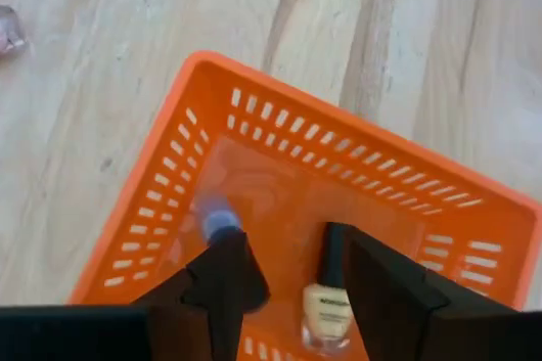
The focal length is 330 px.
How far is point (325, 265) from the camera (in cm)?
16.1
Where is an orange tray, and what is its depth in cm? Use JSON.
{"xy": [250, 142], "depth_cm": 17.1}
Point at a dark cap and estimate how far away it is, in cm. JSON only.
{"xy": [331, 270], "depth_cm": 15.8}
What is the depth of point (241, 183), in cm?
17.2
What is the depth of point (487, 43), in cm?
20.2
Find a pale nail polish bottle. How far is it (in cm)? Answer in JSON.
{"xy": [326, 305], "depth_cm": 15.5}
